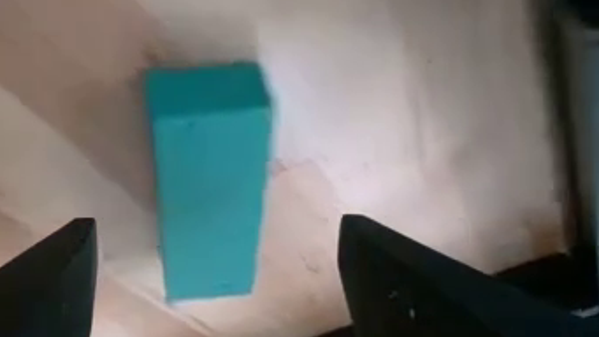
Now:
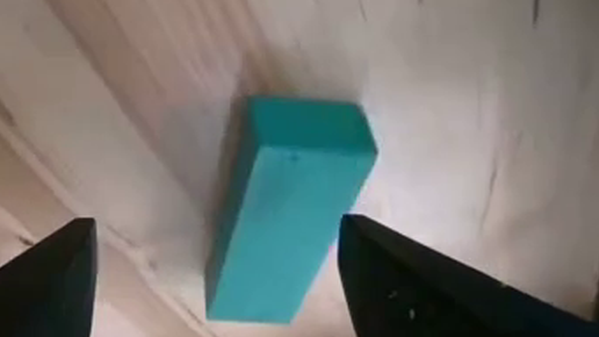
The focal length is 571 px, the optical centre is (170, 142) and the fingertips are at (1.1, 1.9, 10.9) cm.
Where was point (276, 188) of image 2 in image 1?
[186, 157]
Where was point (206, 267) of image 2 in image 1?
[159, 250]
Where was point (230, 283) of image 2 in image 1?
[179, 260]
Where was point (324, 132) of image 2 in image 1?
[222, 94]
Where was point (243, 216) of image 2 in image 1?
[165, 192]
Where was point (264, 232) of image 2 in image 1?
[192, 203]
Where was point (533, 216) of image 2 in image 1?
[470, 144]
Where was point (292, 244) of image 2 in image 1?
[226, 210]
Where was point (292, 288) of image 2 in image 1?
[242, 252]
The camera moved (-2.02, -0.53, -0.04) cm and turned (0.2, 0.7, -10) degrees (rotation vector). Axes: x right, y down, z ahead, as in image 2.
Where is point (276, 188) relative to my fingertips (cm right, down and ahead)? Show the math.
In image 1: (186, 157)
Lens distortion: small
Without the rotation = (186, 157) rotated by (-0.2, -0.7, 10) degrees = (176, 161)
Shift in x = 176 − 276 = -100 px
Pixels from centre = 176 − 170 = 6 px
Depth = (focal length × move right − pixels from centre × move ahead) ÷ shift = (571 × (-2.02) − 6 × (-0.04)) ÷ (-100) = (-1153.42 − (-0.24)) ÷ (-100) = -1153.18 ÷ (-100) = 11.5 cm
Right of the camera = (x − centre x) × depth ÷ focal length = (276 − 170) × 11.5 ÷ 571 = 2.1 cm
Down from the camera = (y − centre y) × depth ÷ focal length = (188 − 142) × 11.5 ÷ 571 = 0.9 cm
Offset = (right, down, depth) − fingertips = (2.1, 0.9, 11.5) − (1.1, 1.9, 10.9) = (1.0, -1.0, 0.6) cm
Would closing now pinch that exact spot? maybe
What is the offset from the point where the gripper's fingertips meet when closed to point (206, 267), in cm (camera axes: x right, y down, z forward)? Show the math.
In image 1: (159, 250)
Lens distortion: small
Without the rotation = (159, 250) rotated by (-0.2, -0.7, 10) degrees = (133, 248)
Shift in x = 133 − 206 = -73 px
Pixels from centre = 133 − 170 = -37 px
Depth = (focal length × move right − pixels from centre × move ahead) ÷ shift = (571 × (-2.02) − (-37) × (-0.04)) ÷ (-73) = (-1153.42 − 1.48) ÷ (-73) = -1154.9 ÷ (-73) = 15.8 cm
Right of the camera = (x − centre x) × depth ÷ focal length = (206 − 170) × 15.8 ÷ 571 = 1.0 cm
Down from the camera = (y − centre y) × depth ÷ focal length = (267 − 142) × 15.8 ÷ 571 = 3.5 cm
Offset = (right, down, depth) − fingertips = (1.0, 3.5, 15.8) − (1.1, 1.9, 10.9) = (-0.1, 1.6, 4.9) cm
Would closing now pinch that exact spot? no
